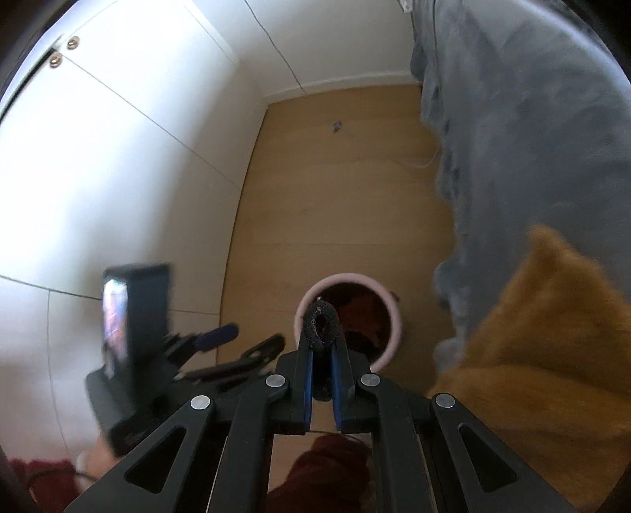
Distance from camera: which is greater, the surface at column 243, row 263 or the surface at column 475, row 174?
surface at column 243, row 263

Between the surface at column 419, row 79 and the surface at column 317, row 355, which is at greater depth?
surface at column 419, row 79

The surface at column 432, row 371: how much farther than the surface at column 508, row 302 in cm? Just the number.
36.9

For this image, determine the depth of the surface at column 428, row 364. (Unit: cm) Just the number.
49.5

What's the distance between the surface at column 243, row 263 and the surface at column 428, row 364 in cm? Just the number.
58.6

